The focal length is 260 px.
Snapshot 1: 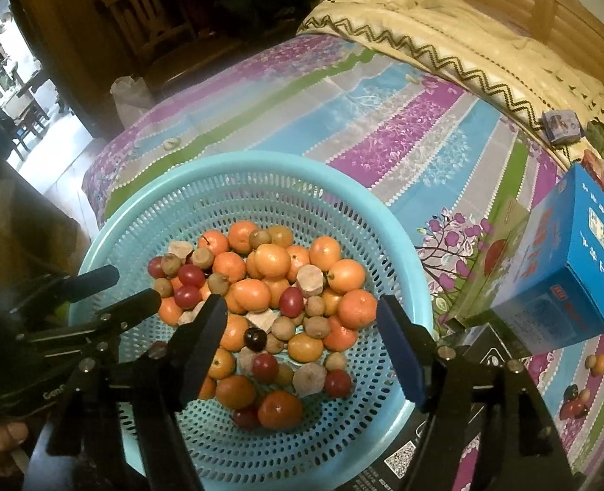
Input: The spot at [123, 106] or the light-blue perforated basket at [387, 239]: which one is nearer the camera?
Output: The light-blue perforated basket at [387, 239].
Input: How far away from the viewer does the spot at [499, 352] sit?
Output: Approx. 16.8 centimeters.
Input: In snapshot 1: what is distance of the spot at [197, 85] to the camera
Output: Approx. 55.9 centimeters.
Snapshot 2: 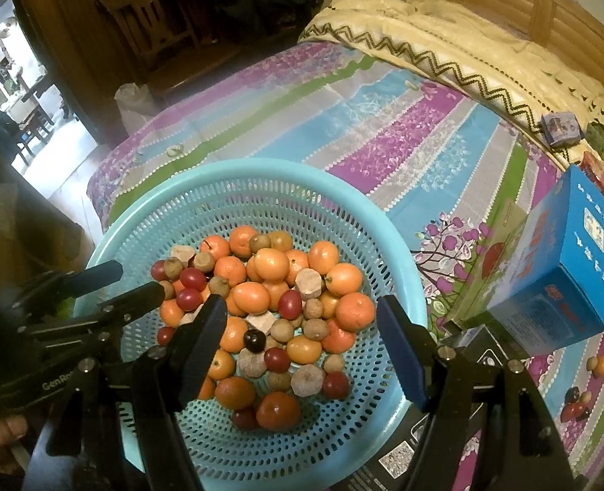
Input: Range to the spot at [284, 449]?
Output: Approx. 18.9 centimeters.
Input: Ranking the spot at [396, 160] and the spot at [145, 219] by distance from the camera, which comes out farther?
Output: The spot at [396, 160].
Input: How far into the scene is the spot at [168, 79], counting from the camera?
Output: Approx. 83.1 centimeters.
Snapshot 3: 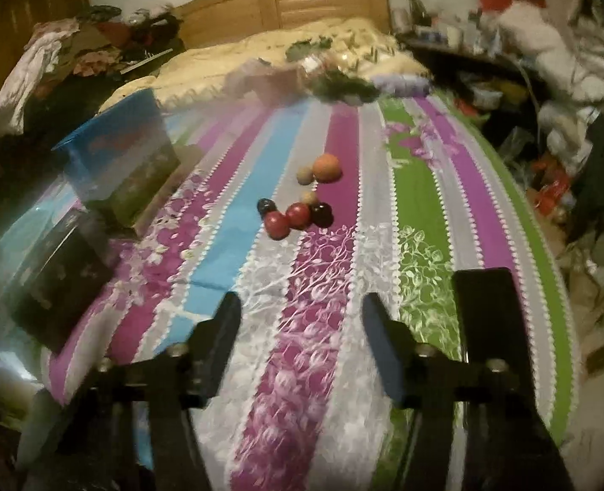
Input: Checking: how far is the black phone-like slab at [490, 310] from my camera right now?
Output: Approx. 19.9 centimeters.
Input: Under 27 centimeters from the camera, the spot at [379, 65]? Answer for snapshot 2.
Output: Nope.
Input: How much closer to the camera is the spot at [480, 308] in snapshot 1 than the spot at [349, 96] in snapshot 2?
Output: 27.5 centimeters.
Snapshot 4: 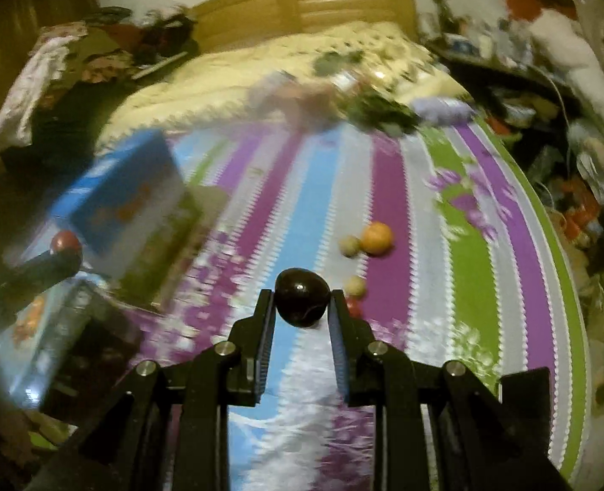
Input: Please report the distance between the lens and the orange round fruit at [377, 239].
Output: Approx. 31.2 centimeters.
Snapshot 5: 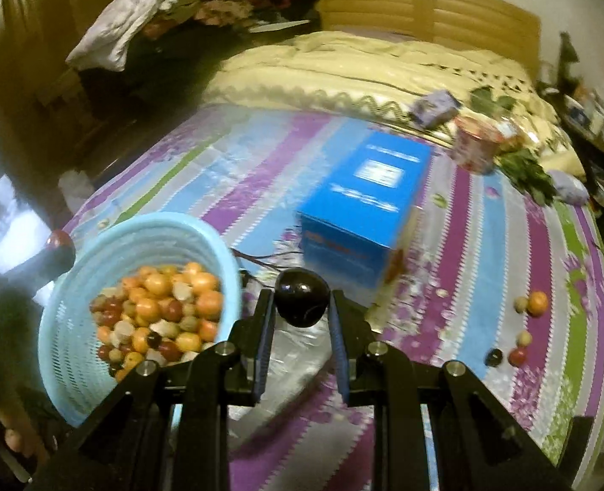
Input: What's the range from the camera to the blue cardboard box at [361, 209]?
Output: Approx. 21.0 centimeters.
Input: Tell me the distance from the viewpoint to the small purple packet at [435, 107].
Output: Approx. 55.7 centimeters.
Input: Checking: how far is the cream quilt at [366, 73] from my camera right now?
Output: Approx. 75.8 centimeters.
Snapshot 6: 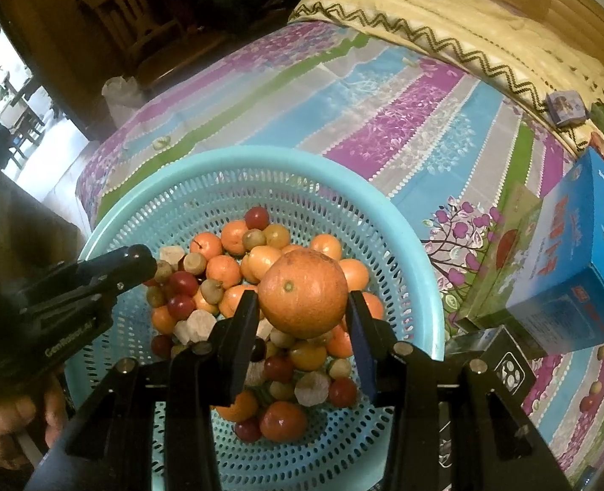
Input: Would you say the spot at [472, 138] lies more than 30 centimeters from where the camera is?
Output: Yep.
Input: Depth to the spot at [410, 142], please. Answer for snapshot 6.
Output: Approx. 36.3 centimeters.
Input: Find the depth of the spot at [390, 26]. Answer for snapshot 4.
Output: Approx. 92.0 centimeters.
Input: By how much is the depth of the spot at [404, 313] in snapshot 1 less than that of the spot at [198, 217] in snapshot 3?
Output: 25.6 centimeters.
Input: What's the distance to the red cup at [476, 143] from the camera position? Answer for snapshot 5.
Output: Approx. 45.5 centimeters.
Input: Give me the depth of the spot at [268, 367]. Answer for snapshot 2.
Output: Approx. 25.2 centimeters.
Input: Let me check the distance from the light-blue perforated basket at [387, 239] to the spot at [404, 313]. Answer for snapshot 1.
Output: Approx. 13.8 centimeters.
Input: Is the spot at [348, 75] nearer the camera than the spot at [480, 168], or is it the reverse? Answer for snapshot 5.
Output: The spot at [480, 168].
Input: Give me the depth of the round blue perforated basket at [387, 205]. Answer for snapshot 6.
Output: Approx. 21.1 centimeters.
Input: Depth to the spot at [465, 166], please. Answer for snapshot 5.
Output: Approx. 52.1 centimeters.
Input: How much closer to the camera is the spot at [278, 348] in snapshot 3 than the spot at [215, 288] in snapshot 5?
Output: 12.3 centimeters.
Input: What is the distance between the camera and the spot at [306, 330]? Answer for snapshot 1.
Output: Approx. 25.5 centimeters.
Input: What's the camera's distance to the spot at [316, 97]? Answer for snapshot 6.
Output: Approx. 41.4 centimeters.
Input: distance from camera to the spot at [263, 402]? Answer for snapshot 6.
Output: Approx. 23.7 centimeters.
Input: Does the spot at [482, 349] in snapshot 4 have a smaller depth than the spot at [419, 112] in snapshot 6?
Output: Yep.
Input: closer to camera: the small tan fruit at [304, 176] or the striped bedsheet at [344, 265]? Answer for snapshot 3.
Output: The striped bedsheet.
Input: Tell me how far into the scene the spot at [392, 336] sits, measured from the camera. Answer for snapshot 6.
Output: Approx. 8.7 centimeters.
